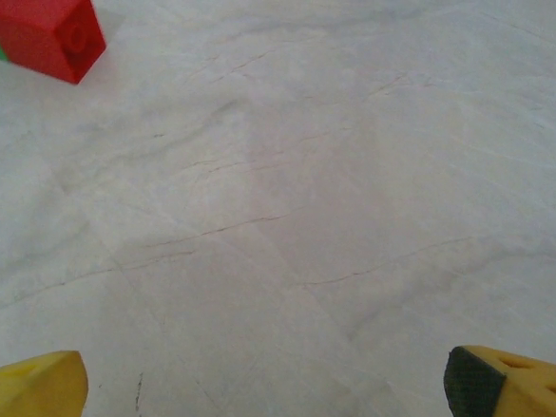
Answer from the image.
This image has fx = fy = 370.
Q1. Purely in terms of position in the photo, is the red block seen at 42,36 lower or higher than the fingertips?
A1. higher

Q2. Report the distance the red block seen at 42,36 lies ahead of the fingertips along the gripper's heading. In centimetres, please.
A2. around 12.1 cm

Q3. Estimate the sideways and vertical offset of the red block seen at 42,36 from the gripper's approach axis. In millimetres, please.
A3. left: 101 mm and up: 77 mm

